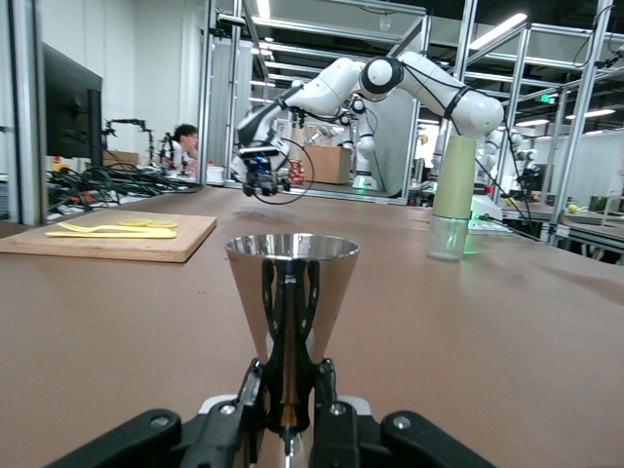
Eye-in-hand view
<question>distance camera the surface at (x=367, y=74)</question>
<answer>106.0 cm</answer>
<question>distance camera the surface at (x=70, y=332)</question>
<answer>30.5 cm</answer>
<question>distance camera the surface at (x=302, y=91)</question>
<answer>111.1 cm</answer>
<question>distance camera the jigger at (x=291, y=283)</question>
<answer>11.1 cm</answer>
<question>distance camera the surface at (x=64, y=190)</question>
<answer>93.7 cm</answer>
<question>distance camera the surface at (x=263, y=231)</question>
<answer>82.5 cm</answer>
